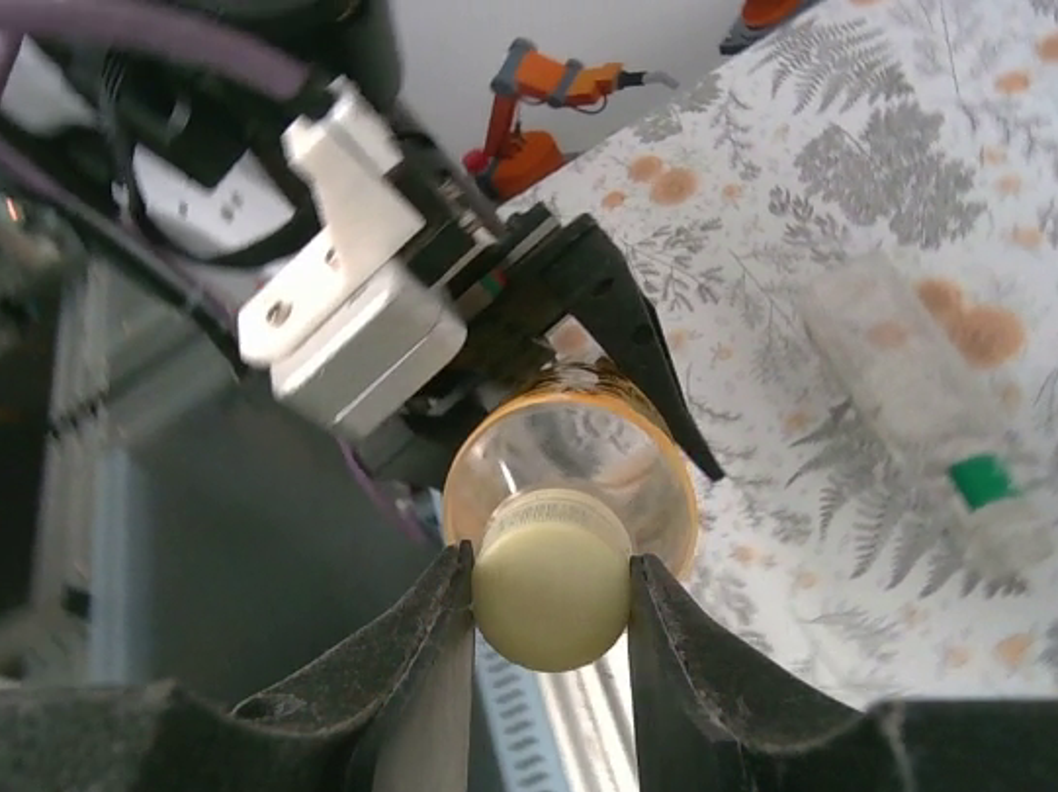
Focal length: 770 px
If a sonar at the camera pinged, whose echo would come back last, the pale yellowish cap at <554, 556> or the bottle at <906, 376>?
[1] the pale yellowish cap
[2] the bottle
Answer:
2
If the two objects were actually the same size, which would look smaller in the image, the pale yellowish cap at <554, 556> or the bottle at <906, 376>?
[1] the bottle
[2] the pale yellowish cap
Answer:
1
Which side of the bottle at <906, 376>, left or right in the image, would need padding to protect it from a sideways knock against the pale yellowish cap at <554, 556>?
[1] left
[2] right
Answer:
1
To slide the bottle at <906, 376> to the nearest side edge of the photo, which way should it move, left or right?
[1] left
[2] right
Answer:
2
